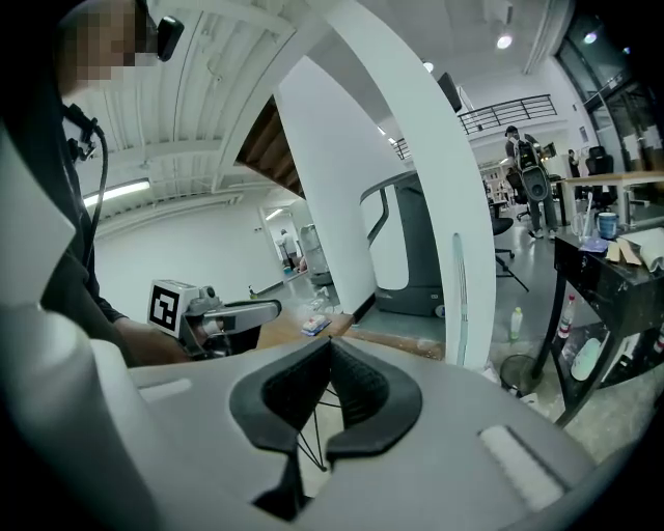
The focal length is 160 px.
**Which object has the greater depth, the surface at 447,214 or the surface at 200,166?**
The surface at 200,166

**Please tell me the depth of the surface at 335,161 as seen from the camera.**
Approximately 1.41 m

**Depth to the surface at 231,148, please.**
Approximately 1.62 m

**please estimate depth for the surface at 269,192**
Approximately 3.84 m

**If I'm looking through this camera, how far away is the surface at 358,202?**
Approximately 1.60 m

